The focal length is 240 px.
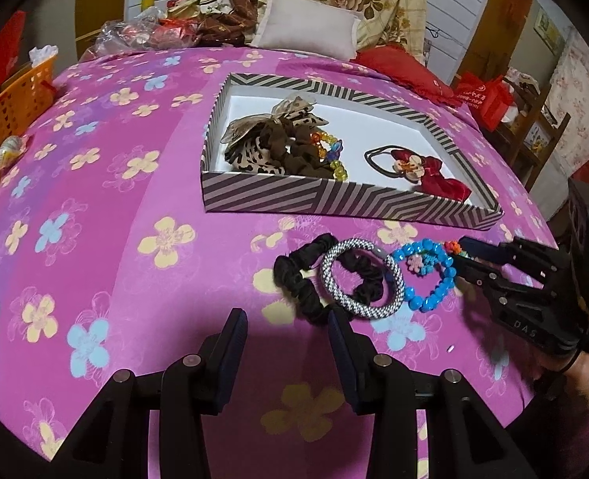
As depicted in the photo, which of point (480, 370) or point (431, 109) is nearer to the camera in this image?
point (480, 370)

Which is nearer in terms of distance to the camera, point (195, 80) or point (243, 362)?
point (243, 362)

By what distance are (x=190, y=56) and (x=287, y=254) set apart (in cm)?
59.0

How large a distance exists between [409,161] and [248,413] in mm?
283

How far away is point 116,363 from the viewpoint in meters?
0.095

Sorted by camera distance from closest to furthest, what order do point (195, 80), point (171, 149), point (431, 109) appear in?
point (171, 149) < point (195, 80) < point (431, 109)

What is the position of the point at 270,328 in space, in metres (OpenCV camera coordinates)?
(-0.014, 0.050, 0.130)

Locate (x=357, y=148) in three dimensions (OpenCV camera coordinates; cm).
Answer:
(7.3, -10.6, 26.1)

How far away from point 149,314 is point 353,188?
15.4cm

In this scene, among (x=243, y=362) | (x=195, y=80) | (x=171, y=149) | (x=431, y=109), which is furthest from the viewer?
(x=431, y=109)

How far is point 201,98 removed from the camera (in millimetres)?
279

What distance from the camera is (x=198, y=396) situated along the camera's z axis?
6.0 cm

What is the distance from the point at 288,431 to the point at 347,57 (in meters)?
1.036

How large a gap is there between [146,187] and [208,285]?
10.6 centimetres

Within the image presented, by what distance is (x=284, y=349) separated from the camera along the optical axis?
12.4 cm

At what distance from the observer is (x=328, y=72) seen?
468 mm

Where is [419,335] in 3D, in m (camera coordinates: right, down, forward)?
(0.088, 0.066, 0.144)

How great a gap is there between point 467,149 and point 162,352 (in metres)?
0.618

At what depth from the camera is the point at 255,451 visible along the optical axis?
3.42 inches

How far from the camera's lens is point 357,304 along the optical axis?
0.131 metres

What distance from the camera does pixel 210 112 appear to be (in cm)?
25.7

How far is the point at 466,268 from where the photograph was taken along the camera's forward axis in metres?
0.163

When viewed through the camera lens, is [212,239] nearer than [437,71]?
Yes
